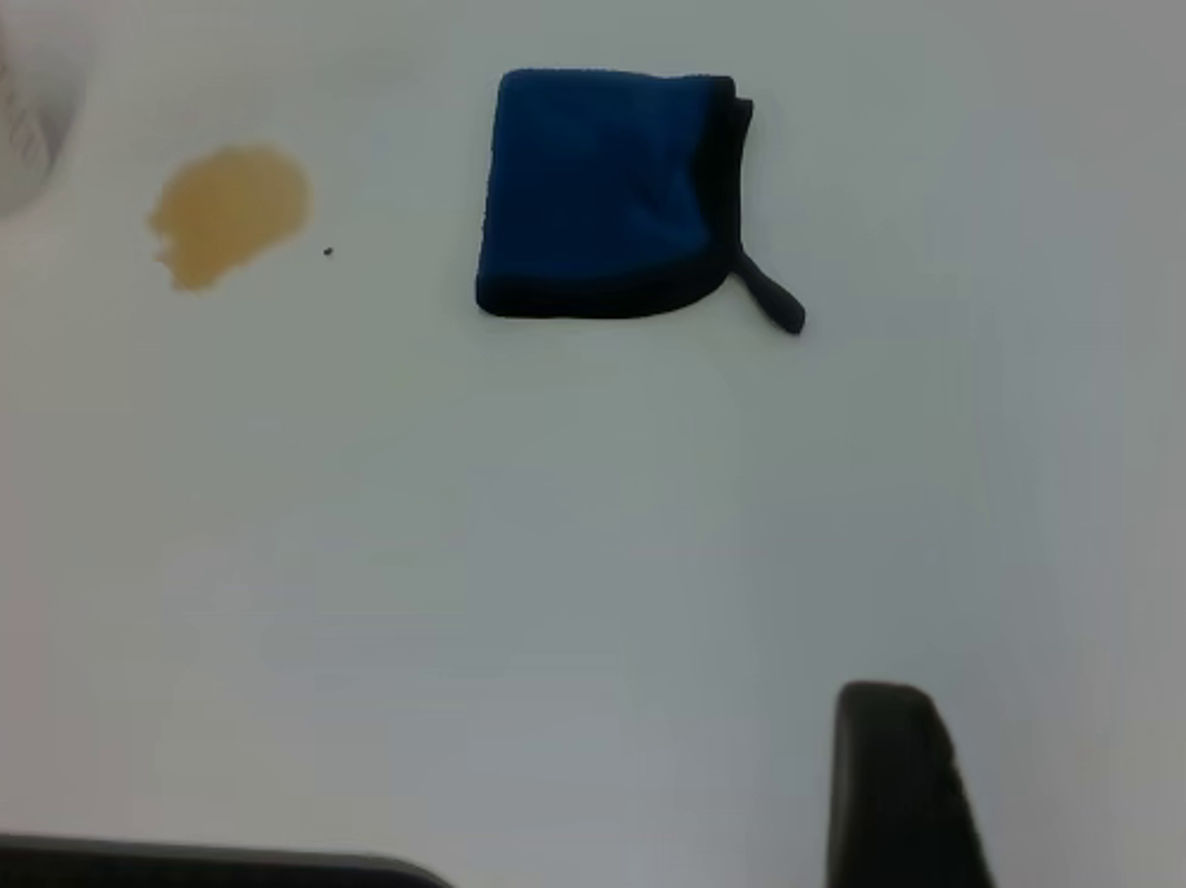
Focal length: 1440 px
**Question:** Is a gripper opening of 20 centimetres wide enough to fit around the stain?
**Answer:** yes

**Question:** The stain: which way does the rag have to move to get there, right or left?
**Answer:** left

